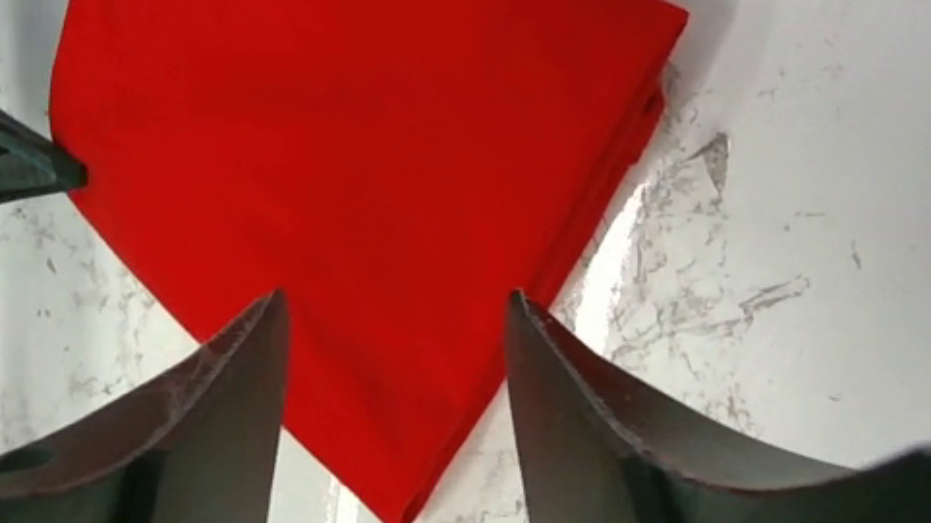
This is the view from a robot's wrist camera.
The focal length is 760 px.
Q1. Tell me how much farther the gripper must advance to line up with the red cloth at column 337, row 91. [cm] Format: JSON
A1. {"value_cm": 11.4}

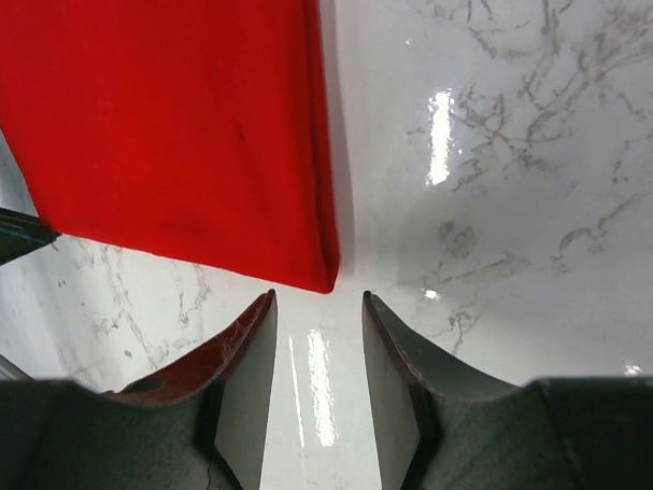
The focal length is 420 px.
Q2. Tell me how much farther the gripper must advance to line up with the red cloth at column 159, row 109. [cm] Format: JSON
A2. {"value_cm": 7.9}

